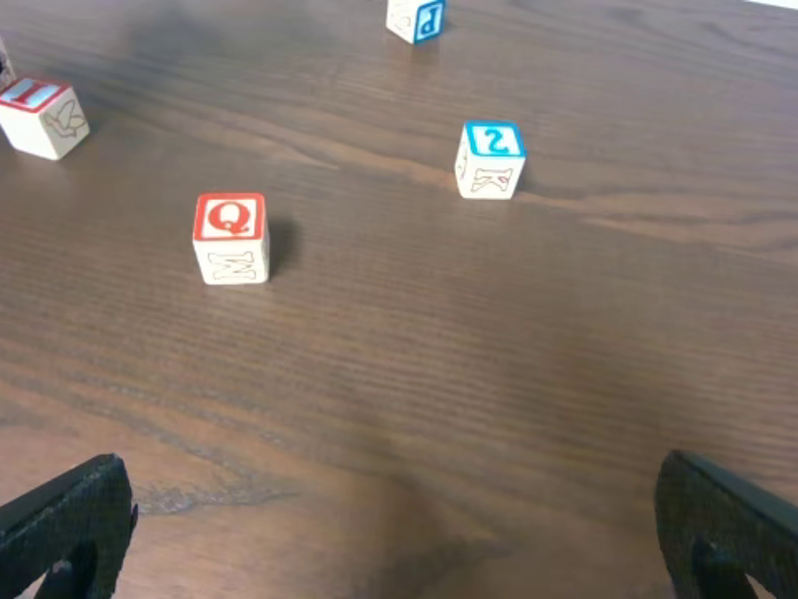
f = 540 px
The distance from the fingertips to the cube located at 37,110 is 11.3 in.
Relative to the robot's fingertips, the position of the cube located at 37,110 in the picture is higher.
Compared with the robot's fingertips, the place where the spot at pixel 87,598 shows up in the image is lower.
